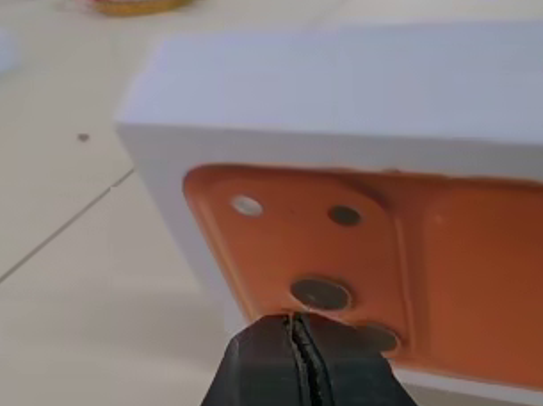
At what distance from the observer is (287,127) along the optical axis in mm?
127

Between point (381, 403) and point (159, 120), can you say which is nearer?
point (381, 403)

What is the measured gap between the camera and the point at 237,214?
0.151 meters

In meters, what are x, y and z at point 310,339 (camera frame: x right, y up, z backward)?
(0.005, -0.016, -0.083)

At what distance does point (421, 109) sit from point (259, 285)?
6.5 cm

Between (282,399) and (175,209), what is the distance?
0.093 metres

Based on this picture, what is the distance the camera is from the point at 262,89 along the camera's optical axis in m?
0.132

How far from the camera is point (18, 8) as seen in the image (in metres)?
0.711

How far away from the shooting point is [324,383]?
7.3 centimetres

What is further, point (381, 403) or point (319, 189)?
point (319, 189)

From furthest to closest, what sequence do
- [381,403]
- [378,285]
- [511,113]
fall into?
1. [378,285]
2. [511,113]
3. [381,403]

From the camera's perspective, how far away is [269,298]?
169 mm

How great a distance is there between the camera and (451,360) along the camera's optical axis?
16.5cm

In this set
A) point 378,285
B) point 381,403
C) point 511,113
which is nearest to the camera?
point 381,403

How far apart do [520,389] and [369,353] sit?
0.112 meters

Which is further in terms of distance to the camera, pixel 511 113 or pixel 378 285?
pixel 378 285

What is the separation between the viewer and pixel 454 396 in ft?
0.629

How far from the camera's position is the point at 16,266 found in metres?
0.291

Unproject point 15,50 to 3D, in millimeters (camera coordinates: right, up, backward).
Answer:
(-196, 116, -541)

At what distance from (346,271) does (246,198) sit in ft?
0.088

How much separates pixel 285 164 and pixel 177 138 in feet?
0.073

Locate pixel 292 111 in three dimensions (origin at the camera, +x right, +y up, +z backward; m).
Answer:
(0.004, 0.016, -0.128)

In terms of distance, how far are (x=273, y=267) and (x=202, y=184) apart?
1.05 inches
